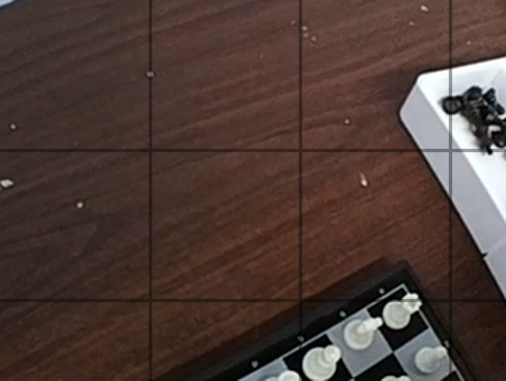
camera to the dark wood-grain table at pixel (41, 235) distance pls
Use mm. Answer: 349 mm
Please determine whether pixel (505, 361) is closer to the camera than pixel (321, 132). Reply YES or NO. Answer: YES
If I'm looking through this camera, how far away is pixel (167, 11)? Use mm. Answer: 467 mm
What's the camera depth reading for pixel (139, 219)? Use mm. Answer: 367 mm
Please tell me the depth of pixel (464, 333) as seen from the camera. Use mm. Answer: 366 mm
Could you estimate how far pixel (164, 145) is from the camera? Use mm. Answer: 399 mm
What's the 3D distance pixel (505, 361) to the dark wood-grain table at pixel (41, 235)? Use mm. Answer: 325 mm
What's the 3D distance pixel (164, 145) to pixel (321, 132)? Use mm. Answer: 117 mm
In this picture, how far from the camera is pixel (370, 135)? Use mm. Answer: 436 mm
